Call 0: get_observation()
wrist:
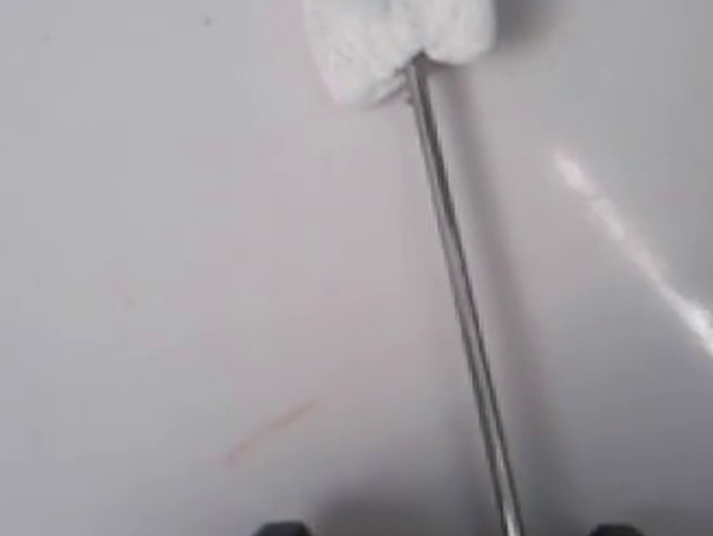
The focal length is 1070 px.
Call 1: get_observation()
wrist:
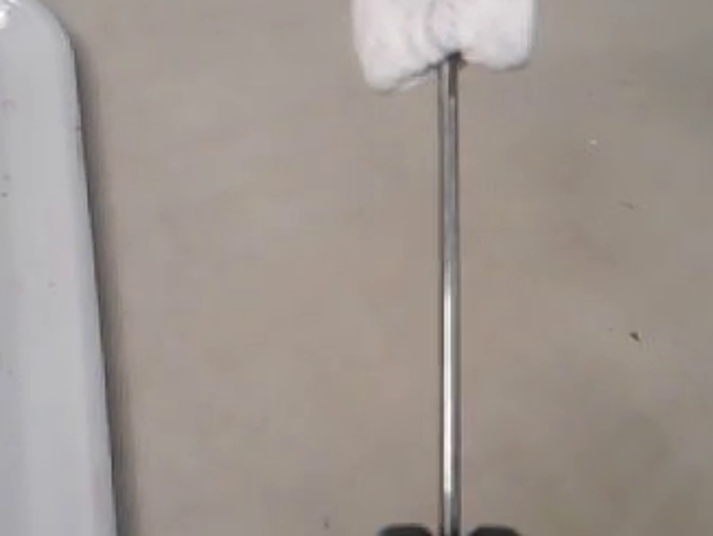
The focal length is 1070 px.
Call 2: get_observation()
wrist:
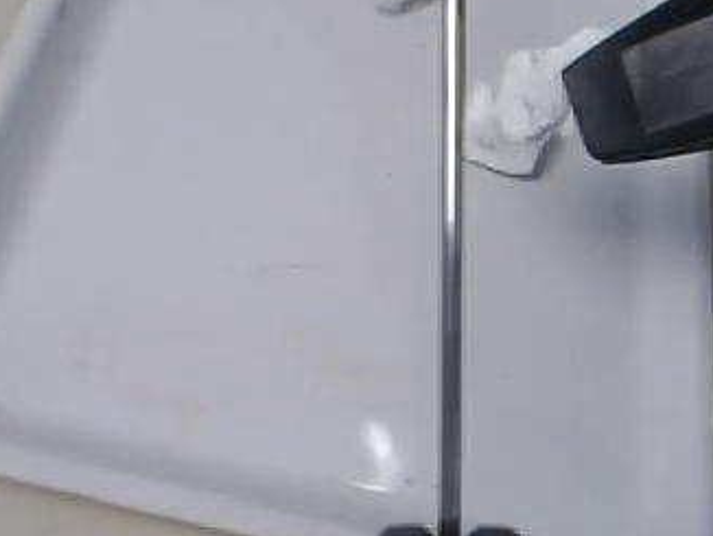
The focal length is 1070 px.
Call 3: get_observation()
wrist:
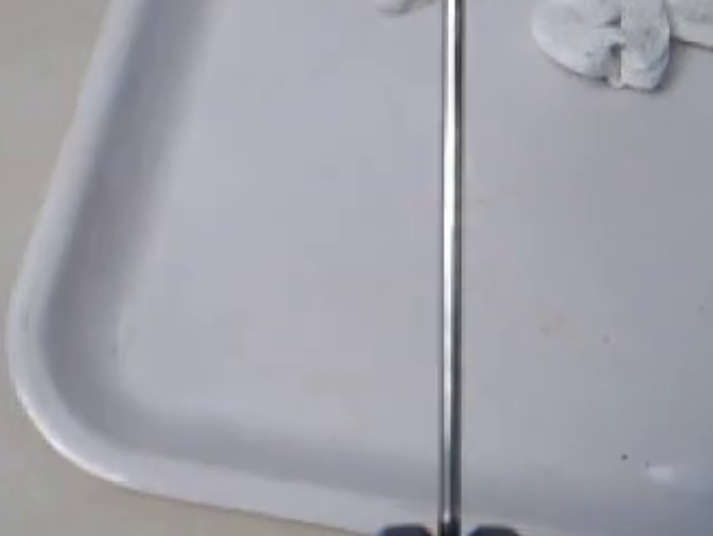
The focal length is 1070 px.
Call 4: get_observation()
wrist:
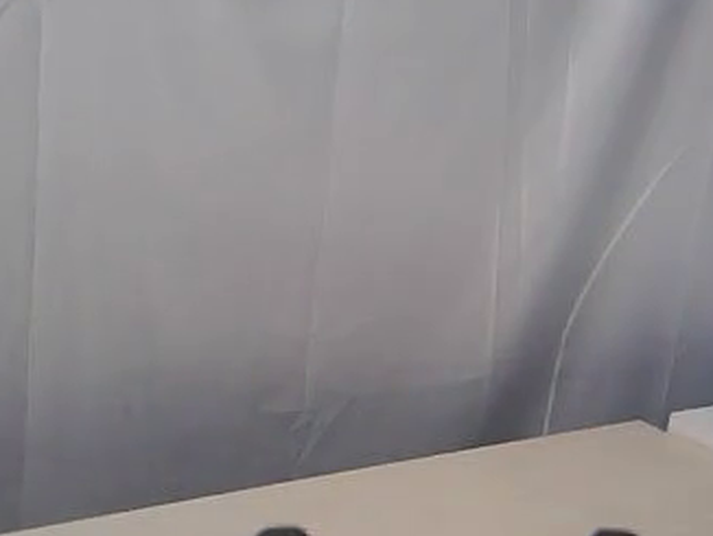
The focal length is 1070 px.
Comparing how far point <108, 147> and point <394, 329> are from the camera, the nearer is point <108, 147>.
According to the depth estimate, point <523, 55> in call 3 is 24 centimetres from the camera.
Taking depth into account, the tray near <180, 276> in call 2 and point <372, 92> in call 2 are 9 centimetres apart.
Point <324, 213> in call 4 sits 78 centimetres from the camera.
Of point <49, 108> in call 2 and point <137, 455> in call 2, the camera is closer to point <137, 455> in call 2.
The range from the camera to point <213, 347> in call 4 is 77 centimetres.
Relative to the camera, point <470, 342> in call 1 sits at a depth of 36 centimetres.
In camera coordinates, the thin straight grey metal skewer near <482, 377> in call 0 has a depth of 13 centimetres.
